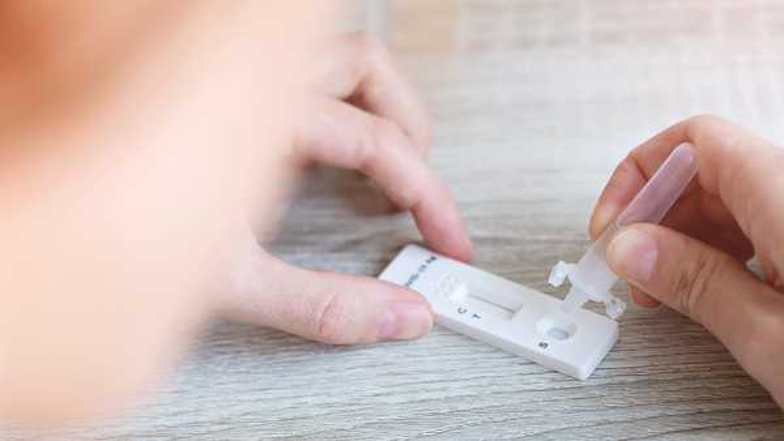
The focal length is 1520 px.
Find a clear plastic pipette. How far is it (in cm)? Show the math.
Location: (637, 212)
Edge pixels: (565, 311), (693, 148)
Span in pixels = sqrt((693 - 565)^2 + (311 - 148)^2) = 207 px
Physical span: about 6.2 cm
Distance from the camera = focal length * physical span / span in pixels = 1520 * 6.2 / 207 = 45.5 cm
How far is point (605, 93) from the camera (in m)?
0.552
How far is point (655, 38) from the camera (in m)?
0.574
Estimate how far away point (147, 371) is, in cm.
44.8
